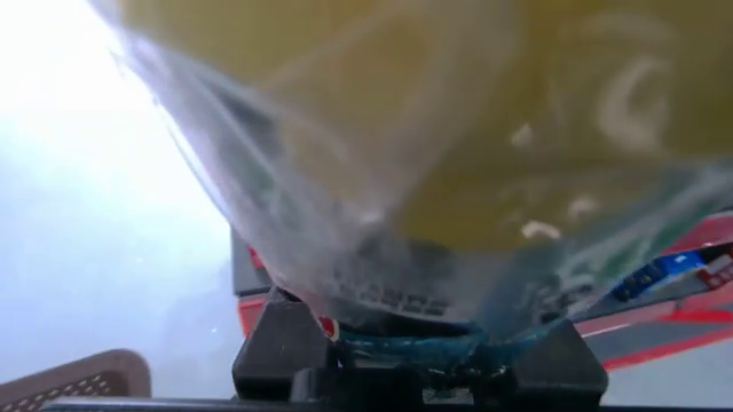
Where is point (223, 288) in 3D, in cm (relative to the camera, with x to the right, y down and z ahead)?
(-14.2, 7.7, 38.1)

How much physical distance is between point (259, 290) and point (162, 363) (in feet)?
0.36

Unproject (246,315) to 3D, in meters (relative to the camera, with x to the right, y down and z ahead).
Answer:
(-0.109, 0.096, 0.351)

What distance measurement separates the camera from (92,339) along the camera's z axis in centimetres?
35.5

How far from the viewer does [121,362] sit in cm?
33.9

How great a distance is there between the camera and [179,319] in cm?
36.9

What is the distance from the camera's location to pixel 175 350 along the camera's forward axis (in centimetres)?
35.2

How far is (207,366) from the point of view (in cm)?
34.8

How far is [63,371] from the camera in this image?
329 mm

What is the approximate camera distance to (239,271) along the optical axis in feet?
1.17

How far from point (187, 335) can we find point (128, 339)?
5.4 centimetres

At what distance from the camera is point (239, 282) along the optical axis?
35.0 centimetres
